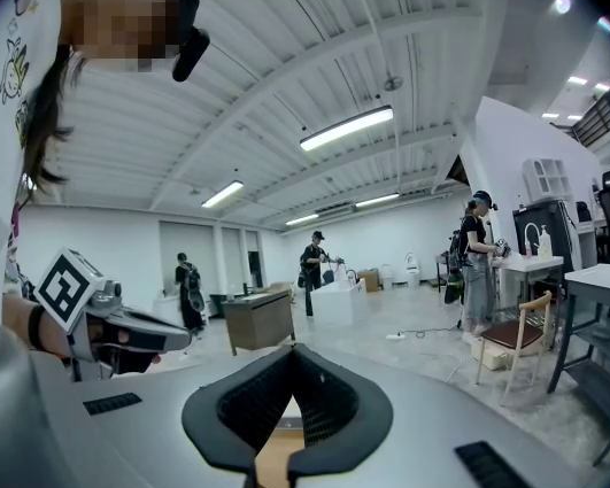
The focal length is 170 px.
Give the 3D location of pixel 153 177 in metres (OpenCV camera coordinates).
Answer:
(-2.656, -1.261, 2.387)

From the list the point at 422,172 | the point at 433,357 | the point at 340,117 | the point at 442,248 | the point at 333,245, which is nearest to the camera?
the point at 433,357

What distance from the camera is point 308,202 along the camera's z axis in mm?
5344

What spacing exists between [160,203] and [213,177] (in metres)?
1.739

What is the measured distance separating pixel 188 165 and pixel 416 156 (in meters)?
4.167

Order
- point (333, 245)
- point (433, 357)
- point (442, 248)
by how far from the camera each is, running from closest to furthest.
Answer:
point (433, 357) < point (442, 248) < point (333, 245)

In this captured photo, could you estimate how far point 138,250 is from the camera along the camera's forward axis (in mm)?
2911

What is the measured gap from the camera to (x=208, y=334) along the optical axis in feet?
9.421

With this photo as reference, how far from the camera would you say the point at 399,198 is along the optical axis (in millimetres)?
5082

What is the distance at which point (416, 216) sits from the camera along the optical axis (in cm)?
501.5

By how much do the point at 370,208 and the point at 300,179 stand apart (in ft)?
9.677

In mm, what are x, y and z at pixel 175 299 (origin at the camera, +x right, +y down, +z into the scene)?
(-2692, 1102, 2930)

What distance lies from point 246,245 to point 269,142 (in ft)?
11.720

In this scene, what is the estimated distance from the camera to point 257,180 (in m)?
3.524

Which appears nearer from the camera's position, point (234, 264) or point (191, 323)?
point (191, 323)

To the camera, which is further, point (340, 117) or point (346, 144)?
point (346, 144)

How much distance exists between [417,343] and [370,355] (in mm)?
581

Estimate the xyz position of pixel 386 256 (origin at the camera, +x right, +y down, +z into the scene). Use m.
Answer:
(2.661, 0.378, 5.413)

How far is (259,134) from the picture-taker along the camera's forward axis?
221.3 centimetres

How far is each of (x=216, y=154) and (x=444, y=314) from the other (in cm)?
435.0

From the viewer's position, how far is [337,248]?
6.212 meters

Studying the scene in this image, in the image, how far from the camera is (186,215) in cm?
396.0

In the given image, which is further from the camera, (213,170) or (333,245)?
(333,245)
